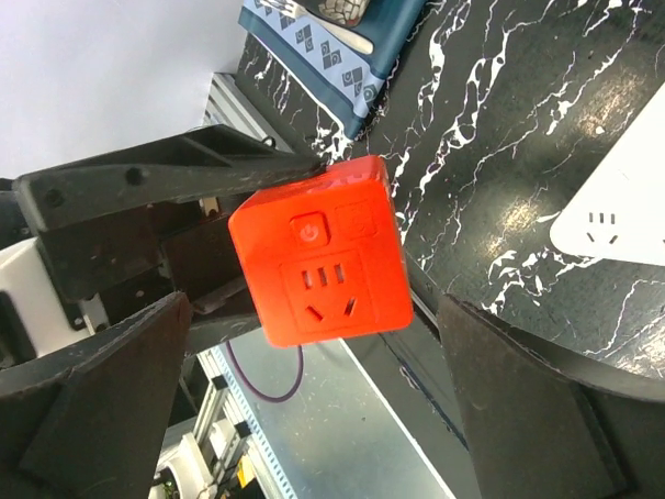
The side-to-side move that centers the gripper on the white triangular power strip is 19.1 centimeters right.
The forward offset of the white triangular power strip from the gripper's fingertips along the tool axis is 10.4 centimeters.
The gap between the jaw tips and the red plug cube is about 2.0 centimeters.
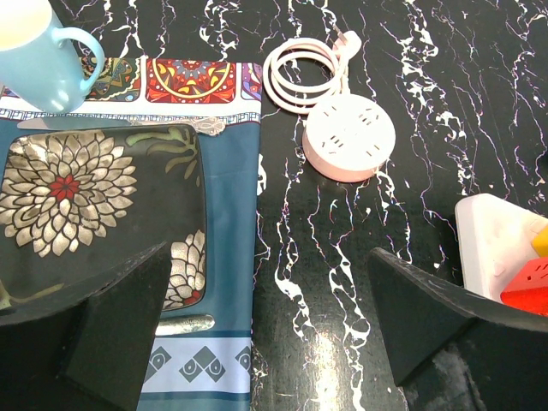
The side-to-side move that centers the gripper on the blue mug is 22.2 centimeters left.
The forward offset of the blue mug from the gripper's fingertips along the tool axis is 22.2 centimeters.
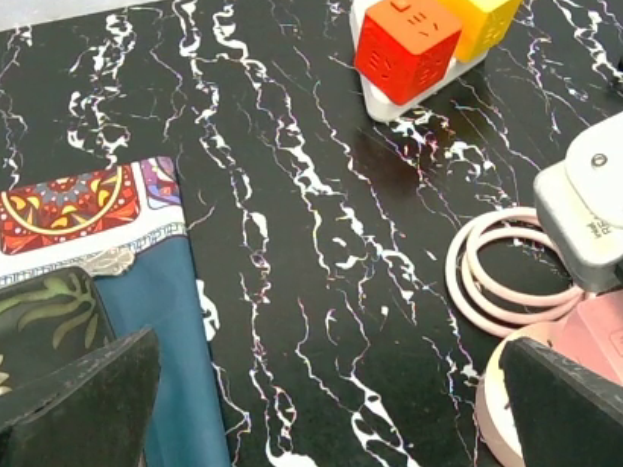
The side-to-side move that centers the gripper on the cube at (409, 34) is 5.1 centimeters right.
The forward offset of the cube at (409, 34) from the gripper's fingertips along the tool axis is 34.7 centimeters.
